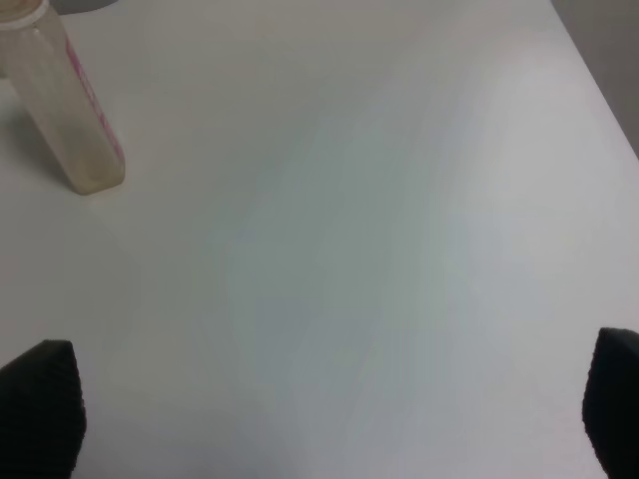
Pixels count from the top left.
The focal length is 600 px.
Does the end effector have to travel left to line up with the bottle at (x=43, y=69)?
yes

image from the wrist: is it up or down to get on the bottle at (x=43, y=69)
up

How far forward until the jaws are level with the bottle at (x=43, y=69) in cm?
about 26.7cm

